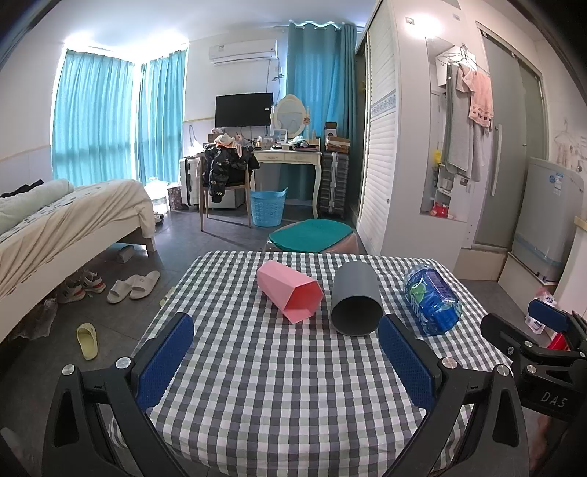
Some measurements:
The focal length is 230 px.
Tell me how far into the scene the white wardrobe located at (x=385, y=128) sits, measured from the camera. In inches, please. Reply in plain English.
The camera sees the white wardrobe located at (x=385, y=128) at a depth of 48.6 in.
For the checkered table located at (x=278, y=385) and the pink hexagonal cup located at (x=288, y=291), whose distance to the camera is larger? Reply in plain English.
Ranking the checkered table located at (x=278, y=385) and the pink hexagonal cup located at (x=288, y=291) by depth, the farther comes out as the pink hexagonal cup.
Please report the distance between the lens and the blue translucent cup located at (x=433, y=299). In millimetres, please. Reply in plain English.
The camera is separated from the blue translucent cup located at (x=433, y=299) by 271 mm.
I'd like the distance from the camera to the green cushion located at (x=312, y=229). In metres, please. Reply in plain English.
The distance between the lens and the green cushion located at (x=312, y=229) is 0.775 m.
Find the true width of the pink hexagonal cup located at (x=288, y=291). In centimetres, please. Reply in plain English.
The span of the pink hexagonal cup located at (x=288, y=291) from edge to edge is 5.9 cm.
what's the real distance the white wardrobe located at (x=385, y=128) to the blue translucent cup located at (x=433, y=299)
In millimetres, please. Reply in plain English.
The estimated distance from the blue translucent cup located at (x=433, y=299) to the white wardrobe located at (x=385, y=128) is 1384 mm.
